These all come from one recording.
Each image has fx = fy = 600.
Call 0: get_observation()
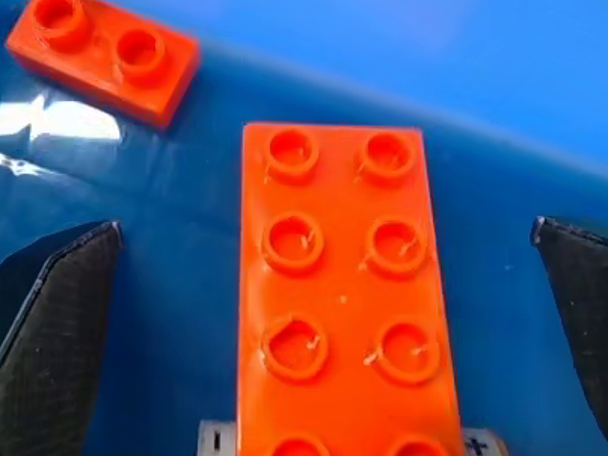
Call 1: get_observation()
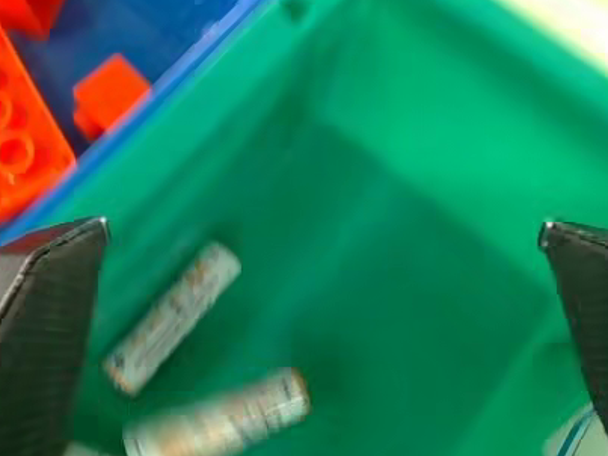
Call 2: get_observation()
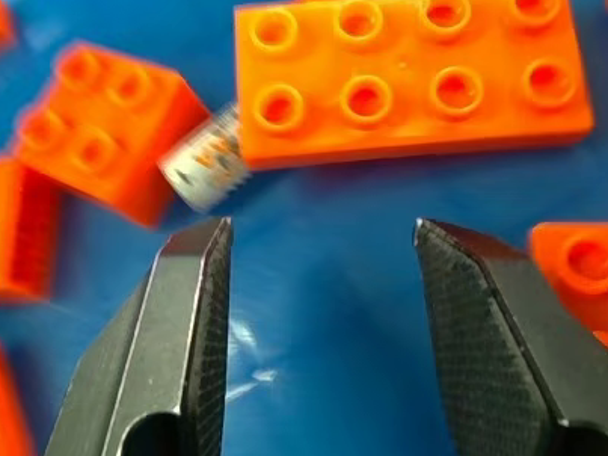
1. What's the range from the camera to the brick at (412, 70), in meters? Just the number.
0.115
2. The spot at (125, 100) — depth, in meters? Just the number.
0.127
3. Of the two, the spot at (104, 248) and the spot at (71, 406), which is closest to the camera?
spot at (71, 406)
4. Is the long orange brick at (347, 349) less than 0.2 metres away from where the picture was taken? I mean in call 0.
Yes.
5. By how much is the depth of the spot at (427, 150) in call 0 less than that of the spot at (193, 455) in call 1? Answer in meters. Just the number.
0.049
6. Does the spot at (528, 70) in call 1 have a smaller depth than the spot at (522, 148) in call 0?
No.
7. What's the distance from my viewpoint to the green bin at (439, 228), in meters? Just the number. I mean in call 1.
0.201
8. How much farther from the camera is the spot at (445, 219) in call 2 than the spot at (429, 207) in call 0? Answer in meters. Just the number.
0.027
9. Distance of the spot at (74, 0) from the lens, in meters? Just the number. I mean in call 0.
0.099
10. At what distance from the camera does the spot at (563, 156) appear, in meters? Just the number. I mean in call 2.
0.122
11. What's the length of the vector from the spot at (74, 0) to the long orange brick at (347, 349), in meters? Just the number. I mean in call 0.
0.075
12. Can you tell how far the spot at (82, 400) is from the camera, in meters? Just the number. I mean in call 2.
0.061
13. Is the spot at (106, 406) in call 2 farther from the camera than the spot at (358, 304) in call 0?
No.
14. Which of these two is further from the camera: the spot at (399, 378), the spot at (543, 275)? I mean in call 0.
spot at (543, 275)
